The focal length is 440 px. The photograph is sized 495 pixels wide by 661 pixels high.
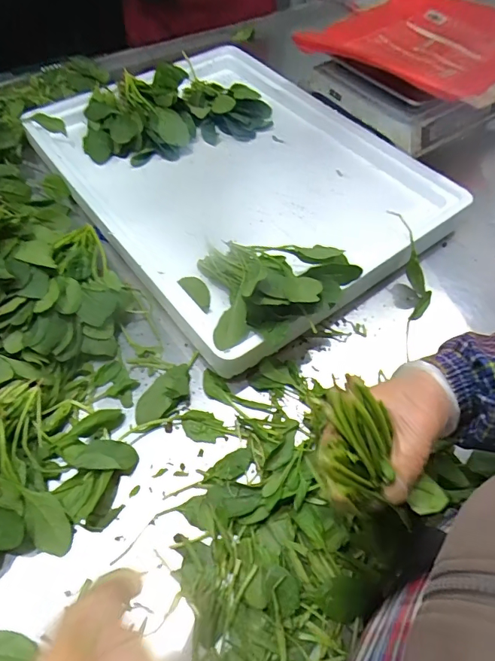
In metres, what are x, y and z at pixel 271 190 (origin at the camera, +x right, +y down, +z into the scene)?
(0.038, -0.218, 0.690)

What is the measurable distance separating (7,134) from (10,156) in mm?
41

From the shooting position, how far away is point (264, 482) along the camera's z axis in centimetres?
44.3

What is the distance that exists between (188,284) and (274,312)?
12.7 cm

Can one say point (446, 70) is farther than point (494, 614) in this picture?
Yes

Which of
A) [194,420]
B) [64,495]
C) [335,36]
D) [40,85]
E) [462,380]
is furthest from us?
[40,85]

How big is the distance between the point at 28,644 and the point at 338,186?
68.6 cm

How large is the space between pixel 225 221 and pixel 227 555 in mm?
451

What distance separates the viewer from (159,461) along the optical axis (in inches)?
18.38

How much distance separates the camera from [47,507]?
422mm

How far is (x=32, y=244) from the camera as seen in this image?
0.53 metres

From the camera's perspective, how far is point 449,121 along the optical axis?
727 millimetres

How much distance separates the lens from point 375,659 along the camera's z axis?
290mm

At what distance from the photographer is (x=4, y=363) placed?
1.552ft

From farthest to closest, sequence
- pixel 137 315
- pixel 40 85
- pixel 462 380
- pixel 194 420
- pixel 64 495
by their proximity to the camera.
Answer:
pixel 40 85 → pixel 137 315 → pixel 194 420 → pixel 64 495 → pixel 462 380

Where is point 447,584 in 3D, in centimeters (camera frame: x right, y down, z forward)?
(8.8, 11.1, 19.3)

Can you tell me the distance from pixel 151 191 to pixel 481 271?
1238 mm

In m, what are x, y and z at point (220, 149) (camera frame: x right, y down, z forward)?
(-0.046, -0.303, 0.739)

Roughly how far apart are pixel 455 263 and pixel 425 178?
2.922ft

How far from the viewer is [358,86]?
0.72 metres

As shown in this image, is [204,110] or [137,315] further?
[204,110]

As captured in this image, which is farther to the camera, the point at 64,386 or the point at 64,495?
the point at 64,386

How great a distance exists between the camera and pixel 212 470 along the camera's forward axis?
0.46 m
